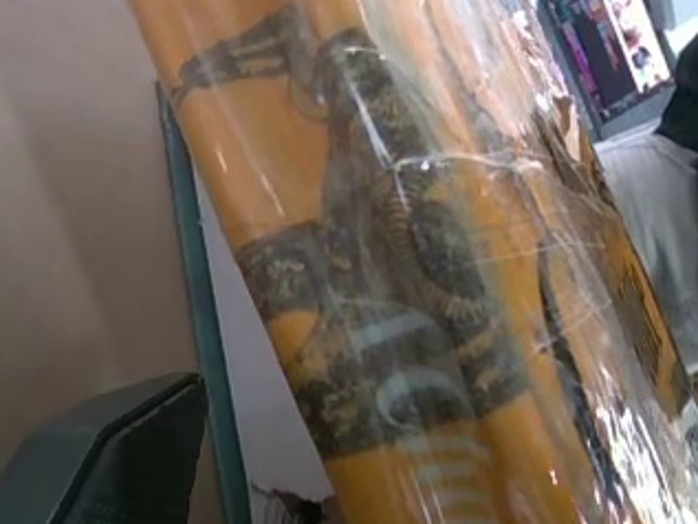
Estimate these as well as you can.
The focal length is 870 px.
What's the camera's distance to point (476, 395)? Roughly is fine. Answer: 0.07 m
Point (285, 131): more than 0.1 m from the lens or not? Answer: No
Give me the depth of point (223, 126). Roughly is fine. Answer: 0.08 m
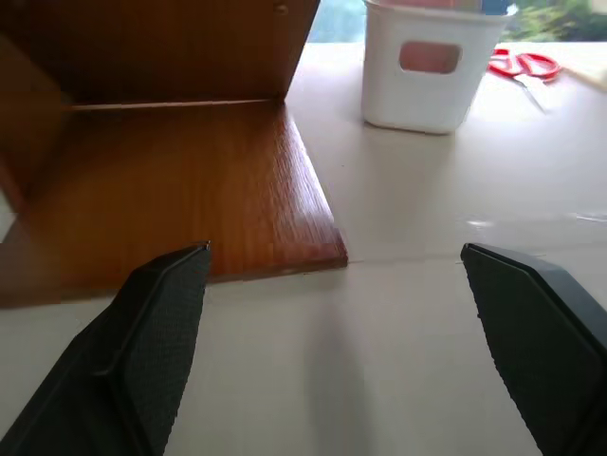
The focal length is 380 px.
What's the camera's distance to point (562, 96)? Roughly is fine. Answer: 0.41 m
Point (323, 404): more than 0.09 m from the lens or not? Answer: Yes
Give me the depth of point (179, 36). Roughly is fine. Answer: 0.24 m
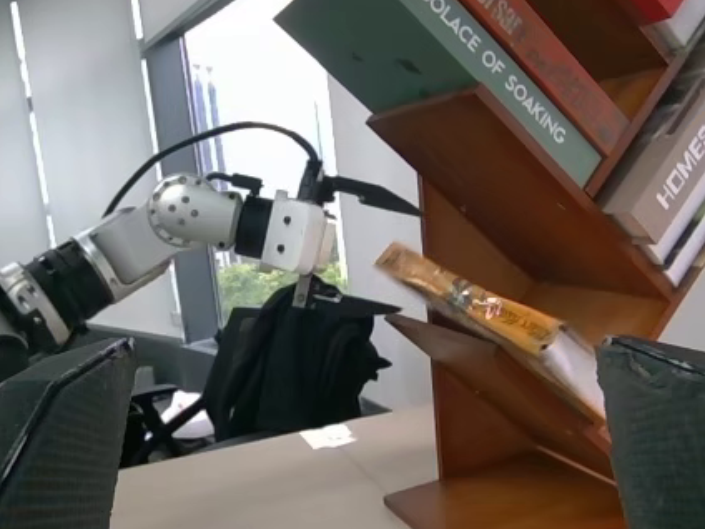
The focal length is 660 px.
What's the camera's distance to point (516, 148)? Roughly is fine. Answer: 0.42 m
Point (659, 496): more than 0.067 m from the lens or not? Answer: Yes
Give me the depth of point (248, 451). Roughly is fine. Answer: 0.72 m
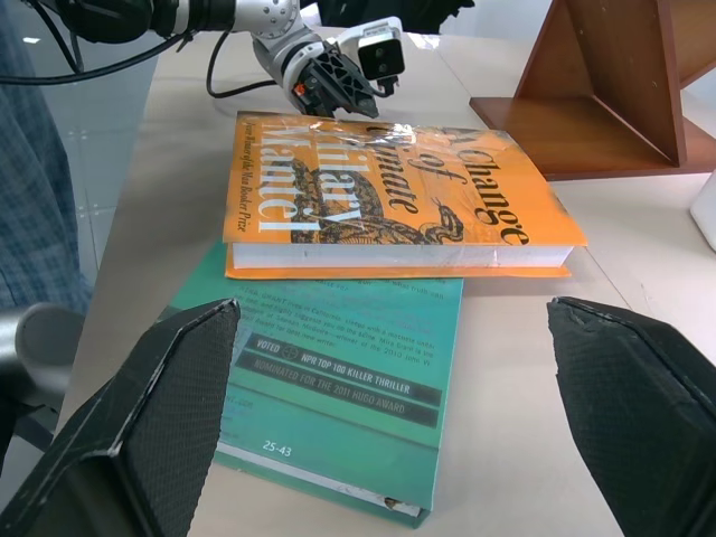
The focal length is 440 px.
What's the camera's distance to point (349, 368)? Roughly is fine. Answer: 0.25 m
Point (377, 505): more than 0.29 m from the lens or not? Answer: No
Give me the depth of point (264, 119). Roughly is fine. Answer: 0.42 m
